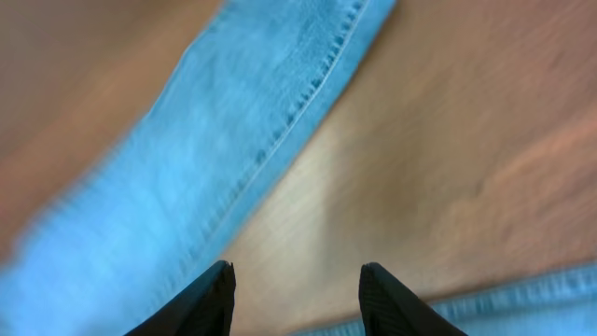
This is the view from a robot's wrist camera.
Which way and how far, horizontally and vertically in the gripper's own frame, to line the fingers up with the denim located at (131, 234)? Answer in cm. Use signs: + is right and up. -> -20.2, -15.7
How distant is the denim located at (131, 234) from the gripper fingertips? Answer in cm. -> 34.2
